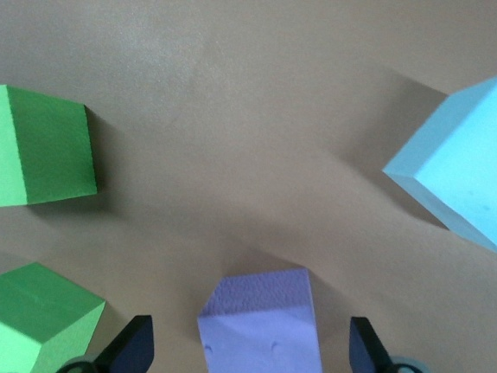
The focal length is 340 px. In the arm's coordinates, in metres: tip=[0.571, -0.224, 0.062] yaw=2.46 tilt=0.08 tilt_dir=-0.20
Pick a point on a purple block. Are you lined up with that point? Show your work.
Purple block: pixel (264, 342)
Where the gripper would land: (253, 331)
Error right in the picture ≈ 0.006 m
Error up in the picture ≈ -0.006 m
Picture right, in the arm's axes = (cos(yaw), sin(yaw)) = (cos(2.46), sin(2.46)) = (-0.777, 0.630)
Picture up, in the arm's axes = (-sin(yaw), cos(yaw)) = (-0.630, -0.777)
Move = error right × picture right + error up × picture up = 0.006 × (-0.777, 0.630) + (-0.006) × (-0.630, -0.777) = (-0.001, 0.008) m
Goal = tip + move = (0.571, -0.224) + (-0.001, 0.008) = (0.570, -0.216) m
Length of the move = √((-0.001)² + 0.008²) = 0.008 m
Lined up (within 0.02 m)? 0.008 < 0.02, so yes
